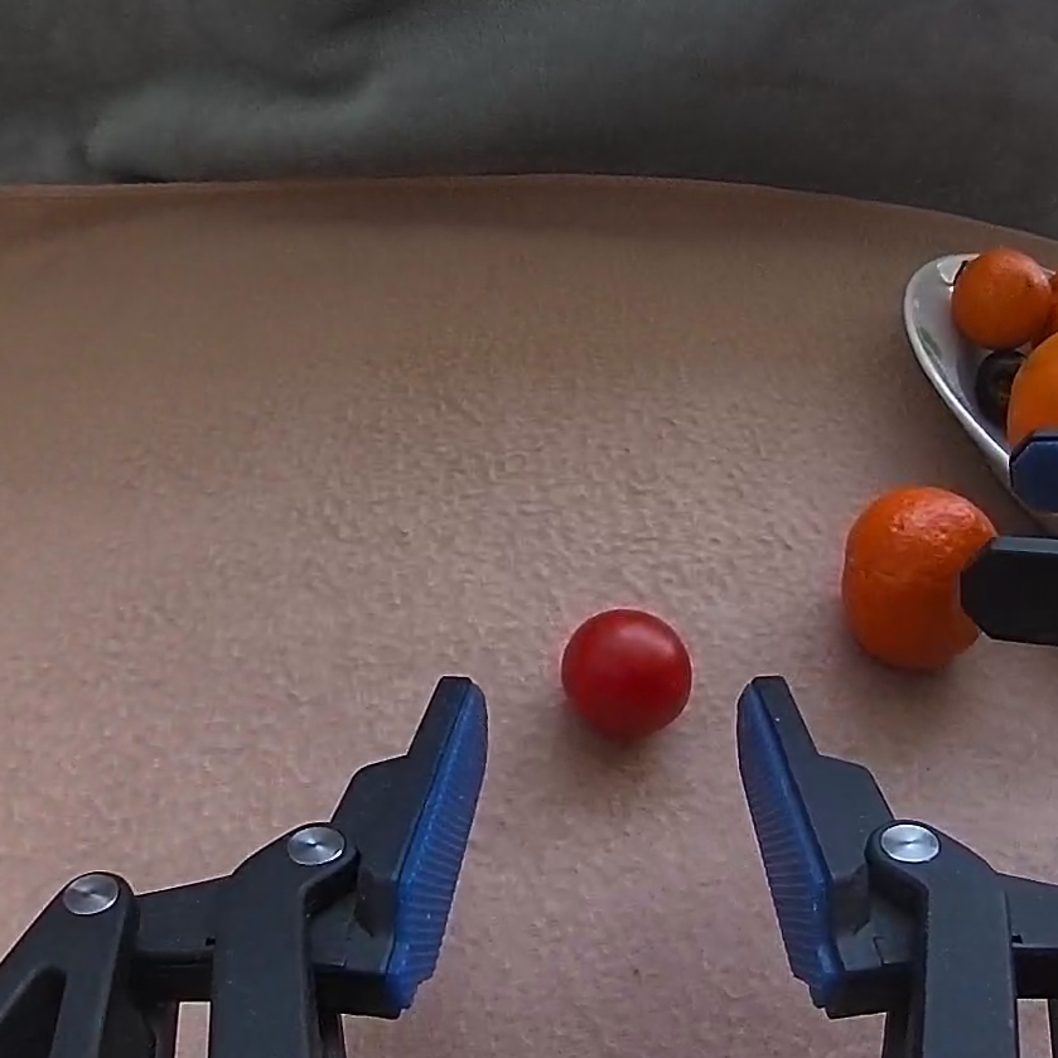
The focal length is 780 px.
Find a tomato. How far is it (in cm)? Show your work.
Location: (626, 691)
Edge pixels: (578, 626), (674, 722)
Size in the image = √((674 − 578)² + (722 − 626)²) = 136 px
Physical size ≈ 2.6 cm
Depth = focal length × physical size / size in the image = 780 × 2.6 / 136 = 14.9 cm
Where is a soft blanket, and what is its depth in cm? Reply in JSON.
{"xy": [125, 481], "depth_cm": 16.2}
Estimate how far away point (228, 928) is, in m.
0.06
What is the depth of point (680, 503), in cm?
19.2
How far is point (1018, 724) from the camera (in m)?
0.16
